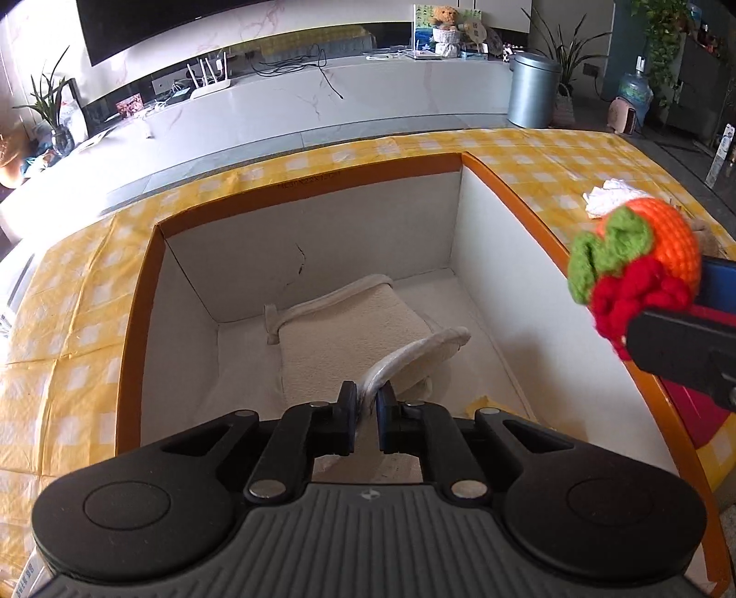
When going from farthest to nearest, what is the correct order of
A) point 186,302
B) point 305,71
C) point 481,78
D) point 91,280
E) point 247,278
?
point 481,78, point 305,71, point 91,280, point 247,278, point 186,302

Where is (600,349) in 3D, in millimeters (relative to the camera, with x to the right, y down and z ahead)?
(107, 19, 133)

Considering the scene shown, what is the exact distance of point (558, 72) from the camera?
117.7cm

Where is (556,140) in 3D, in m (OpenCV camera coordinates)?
(0.328, -0.293, 0.486)

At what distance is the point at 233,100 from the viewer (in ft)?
4.03

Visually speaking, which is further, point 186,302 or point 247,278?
point 247,278

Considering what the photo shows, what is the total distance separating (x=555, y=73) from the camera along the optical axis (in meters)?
1.17

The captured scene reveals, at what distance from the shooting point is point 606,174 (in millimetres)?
420

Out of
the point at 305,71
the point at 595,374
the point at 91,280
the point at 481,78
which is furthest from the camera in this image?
the point at 481,78

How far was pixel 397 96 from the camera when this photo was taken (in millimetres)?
1398

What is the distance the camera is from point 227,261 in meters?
0.22

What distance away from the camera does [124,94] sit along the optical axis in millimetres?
1178

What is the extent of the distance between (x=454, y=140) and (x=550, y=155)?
15.8 centimetres

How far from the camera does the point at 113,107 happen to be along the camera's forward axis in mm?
1204

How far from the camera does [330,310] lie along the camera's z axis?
25.2cm

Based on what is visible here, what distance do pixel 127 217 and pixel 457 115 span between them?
5.259 ft

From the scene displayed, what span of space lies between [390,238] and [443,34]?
1678 mm

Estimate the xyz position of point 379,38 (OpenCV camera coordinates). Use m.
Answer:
(0.052, -1.388, 1.372)

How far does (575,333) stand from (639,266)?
0.08 m

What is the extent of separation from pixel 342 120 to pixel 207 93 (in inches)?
25.40

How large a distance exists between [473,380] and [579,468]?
0.18 metres

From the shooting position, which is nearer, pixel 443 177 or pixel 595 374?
pixel 595 374
